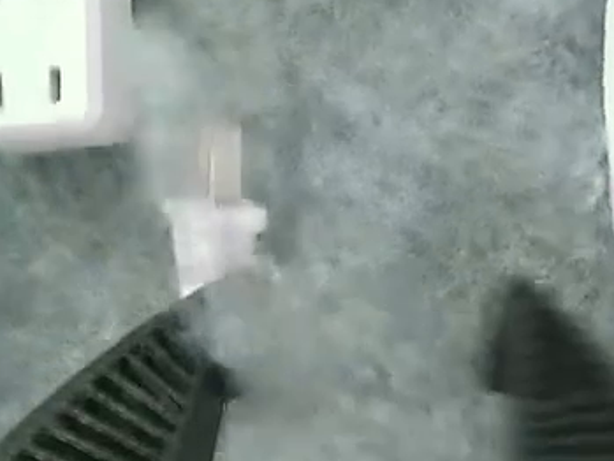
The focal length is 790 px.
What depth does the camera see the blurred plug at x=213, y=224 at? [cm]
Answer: 17 centimeters
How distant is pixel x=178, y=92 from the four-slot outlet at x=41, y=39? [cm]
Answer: 3 centimeters
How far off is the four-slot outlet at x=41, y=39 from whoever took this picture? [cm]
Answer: 15 centimeters
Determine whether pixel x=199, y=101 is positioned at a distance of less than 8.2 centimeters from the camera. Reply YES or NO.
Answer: NO
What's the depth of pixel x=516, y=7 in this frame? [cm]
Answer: 15 centimeters
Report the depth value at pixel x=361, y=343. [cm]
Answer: 16 centimeters
